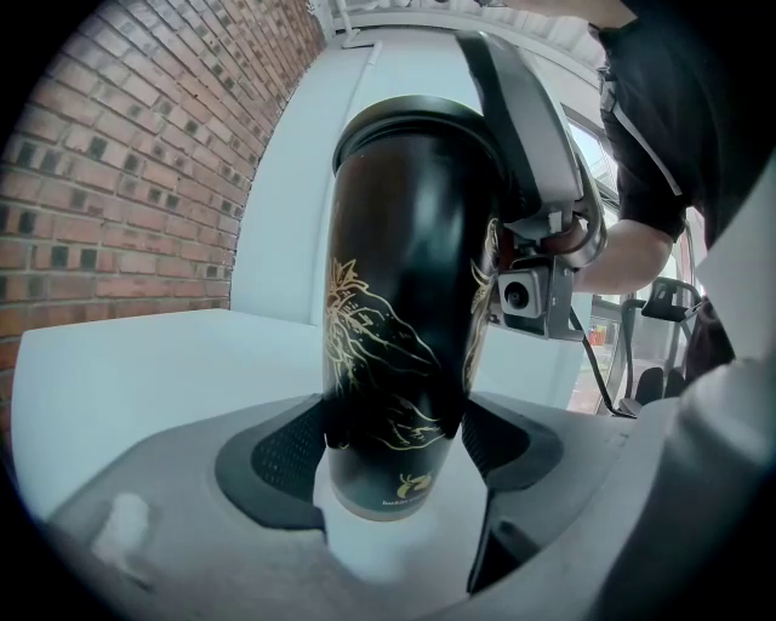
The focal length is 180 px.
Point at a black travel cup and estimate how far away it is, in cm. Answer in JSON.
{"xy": [414, 235], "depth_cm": 6.6}
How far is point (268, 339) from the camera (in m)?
0.46
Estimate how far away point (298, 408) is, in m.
0.08
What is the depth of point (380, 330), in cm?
7.2
